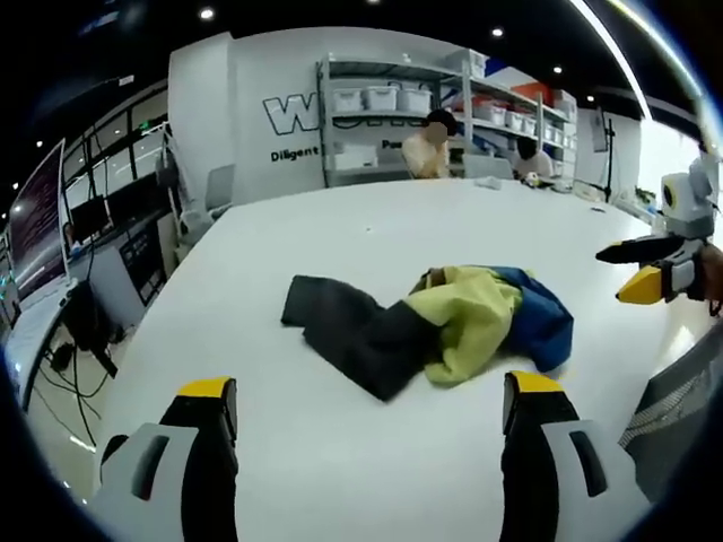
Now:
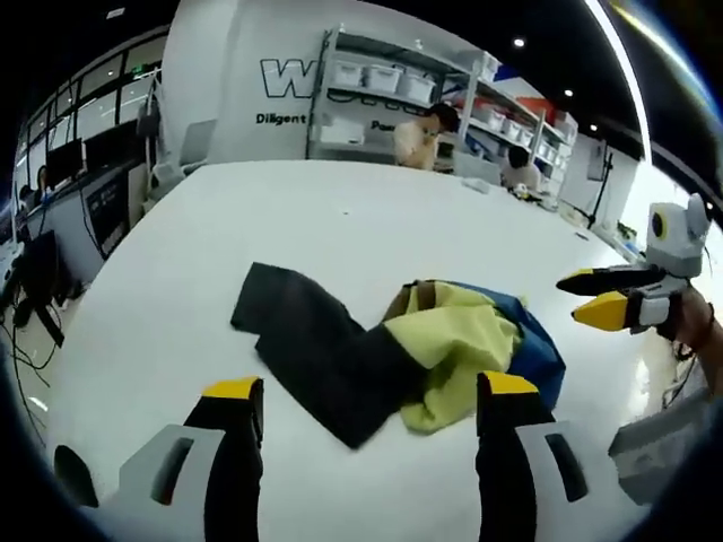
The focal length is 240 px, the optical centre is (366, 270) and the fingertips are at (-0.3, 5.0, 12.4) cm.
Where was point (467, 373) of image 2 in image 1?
[474, 329]
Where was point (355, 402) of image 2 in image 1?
[383, 364]
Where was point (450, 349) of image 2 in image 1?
[456, 309]
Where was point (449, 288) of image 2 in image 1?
[456, 268]
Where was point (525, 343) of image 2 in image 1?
[526, 301]
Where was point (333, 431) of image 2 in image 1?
[367, 389]
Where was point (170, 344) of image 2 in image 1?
[227, 346]
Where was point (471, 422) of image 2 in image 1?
[489, 379]
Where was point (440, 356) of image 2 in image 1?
[447, 314]
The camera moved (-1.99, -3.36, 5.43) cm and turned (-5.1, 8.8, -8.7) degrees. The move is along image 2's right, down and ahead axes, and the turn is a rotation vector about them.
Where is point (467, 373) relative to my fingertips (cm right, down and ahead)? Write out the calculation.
Same point in image 1: (474, 329)
Lens distortion: too large to triangulate
Depth: about 16.5 cm
Right of the camera: about 7.9 cm
Down from the camera: about 8.1 cm
Offset = (right, down, depth) - fingertips = (7.9, 8.1, 16.5) - (-0.3, 5.0, 12.4) = (8.2, 3.1, 4.1) cm
Between the fingers? no
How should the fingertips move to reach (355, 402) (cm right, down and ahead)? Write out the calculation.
Same point in image 1: (383, 364)
Lens distortion: too large to triangulate
Depth: about 15.8 cm
Right of the camera: about -0.8 cm
Down from the camera: about 9.7 cm
Offset = (right, down, depth) - fingertips = (-0.8, 9.7, 15.8) - (-0.3, 5.0, 12.4) = (-0.5, 4.7, 3.4) cm
Between the fingers? no
